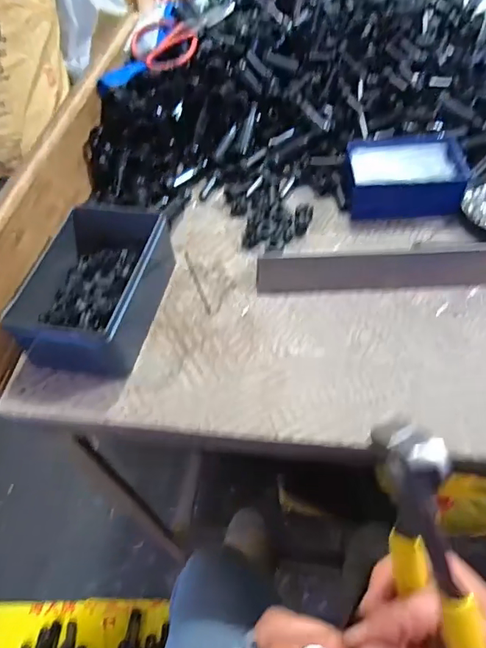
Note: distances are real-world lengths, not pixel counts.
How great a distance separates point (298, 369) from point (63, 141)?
1.075 ft

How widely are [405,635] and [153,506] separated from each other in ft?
3.05

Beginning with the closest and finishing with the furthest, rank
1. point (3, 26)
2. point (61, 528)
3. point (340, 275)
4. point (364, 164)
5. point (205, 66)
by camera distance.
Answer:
point (340, 275), point (364, 164), point (205, 66), point (61, 528), point (3, 26)

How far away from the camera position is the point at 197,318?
43.5 centimetres

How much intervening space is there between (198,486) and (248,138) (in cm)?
72.5

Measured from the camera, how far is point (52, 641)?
3.096 ft

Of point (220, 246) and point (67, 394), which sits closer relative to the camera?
point (67, 394)

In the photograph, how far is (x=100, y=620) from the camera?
3.113 feet

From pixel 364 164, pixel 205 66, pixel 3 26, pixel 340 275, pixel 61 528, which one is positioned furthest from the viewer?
pixel 3 26

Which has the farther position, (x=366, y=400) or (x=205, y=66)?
(x=205, y=66)

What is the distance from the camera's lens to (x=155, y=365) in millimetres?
408

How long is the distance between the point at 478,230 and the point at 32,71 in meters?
1.83

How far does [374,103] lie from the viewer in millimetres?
554

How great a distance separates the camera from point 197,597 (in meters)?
0.52

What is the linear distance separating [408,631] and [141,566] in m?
0.95

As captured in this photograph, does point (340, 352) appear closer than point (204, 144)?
Yes

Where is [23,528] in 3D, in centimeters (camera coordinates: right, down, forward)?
(-50.7, 47.2, 109.4)

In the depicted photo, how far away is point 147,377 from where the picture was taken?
1.316ft

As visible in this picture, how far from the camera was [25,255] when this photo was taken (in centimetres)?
42.9

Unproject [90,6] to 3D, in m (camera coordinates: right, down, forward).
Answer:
(-0.584, -1.218, 1.788)

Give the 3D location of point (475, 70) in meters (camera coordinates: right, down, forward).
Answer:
(0.259, -0.282, 0.521)

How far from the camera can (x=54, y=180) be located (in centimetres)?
46.2

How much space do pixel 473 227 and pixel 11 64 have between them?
71.70 inches
